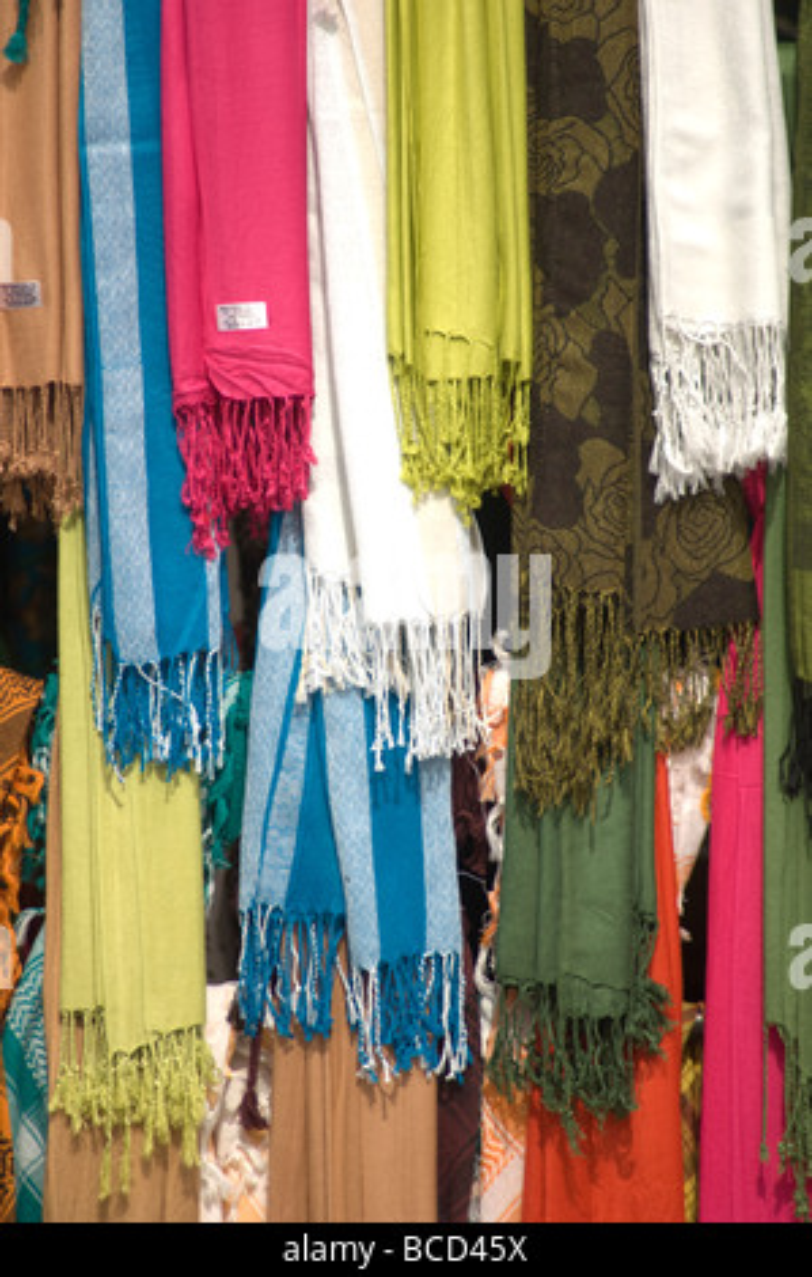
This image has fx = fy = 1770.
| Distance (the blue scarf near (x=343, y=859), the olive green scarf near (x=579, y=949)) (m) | 0.19 |
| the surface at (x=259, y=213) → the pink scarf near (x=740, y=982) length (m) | 0.69 |
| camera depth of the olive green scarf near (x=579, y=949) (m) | 1.37 |
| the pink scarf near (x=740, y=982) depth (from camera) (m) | 1.38 |
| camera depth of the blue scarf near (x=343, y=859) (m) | 1.36 |
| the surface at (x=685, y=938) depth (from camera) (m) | 1.45 |
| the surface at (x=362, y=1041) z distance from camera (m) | 1.40 |
